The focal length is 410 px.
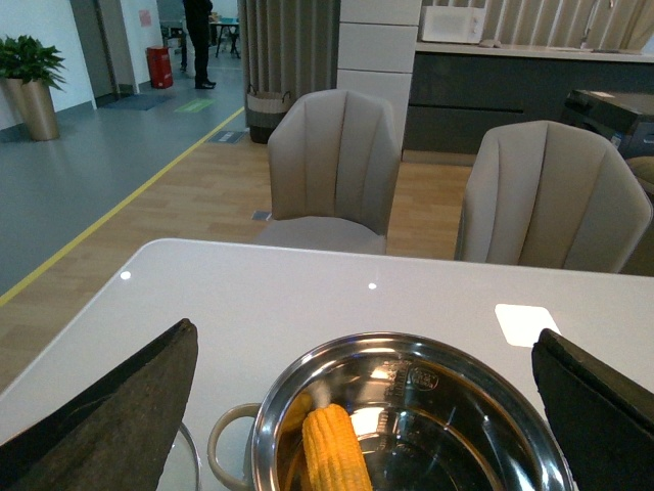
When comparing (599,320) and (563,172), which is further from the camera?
(563,172)

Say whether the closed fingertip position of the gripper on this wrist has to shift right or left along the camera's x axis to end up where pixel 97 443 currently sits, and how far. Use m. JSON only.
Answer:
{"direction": "left", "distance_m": 0.045}

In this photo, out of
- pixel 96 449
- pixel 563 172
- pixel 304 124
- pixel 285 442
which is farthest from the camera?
pixel 304 124

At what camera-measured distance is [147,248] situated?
32.04 inches

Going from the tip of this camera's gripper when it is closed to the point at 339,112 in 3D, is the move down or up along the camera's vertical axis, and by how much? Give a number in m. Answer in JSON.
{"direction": "up", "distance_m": 0.513}

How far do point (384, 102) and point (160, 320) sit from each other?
1.074 m

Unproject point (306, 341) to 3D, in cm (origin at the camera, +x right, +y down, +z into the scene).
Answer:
(-3.0, 13.4, 60.5)

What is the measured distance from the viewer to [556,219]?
113.5 cm

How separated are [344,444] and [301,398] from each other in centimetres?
5.3

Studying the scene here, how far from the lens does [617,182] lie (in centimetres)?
101.2

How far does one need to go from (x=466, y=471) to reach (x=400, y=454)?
6.3cm

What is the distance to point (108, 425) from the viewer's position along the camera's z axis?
6.6cm

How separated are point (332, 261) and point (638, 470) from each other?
0.716 meters

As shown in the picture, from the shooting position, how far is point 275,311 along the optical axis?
0.661 meters

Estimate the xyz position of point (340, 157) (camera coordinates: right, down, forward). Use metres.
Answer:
(0.054, -0.342, 1.493)

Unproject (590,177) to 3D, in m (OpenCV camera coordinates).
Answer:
(0.693, -0.192, 1.060)

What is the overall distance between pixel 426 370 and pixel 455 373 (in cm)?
2.7

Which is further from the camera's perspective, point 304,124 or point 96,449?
point 304,124

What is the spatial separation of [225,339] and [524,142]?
0.934m

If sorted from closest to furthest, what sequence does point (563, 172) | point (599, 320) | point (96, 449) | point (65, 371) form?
point (96, 449)
point (65, 371)
point (599, 320)
point (563, 172)

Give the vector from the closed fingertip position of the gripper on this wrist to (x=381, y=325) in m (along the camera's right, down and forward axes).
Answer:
(0.078, 0.096, 0.537)

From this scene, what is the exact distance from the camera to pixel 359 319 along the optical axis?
649 millimetres

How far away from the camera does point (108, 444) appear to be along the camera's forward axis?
0.066 m

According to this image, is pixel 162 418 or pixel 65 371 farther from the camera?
pixel 65 371

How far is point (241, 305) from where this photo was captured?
26.42 inches

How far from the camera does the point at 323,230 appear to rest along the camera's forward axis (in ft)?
4.884

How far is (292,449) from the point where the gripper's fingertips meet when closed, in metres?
0.300
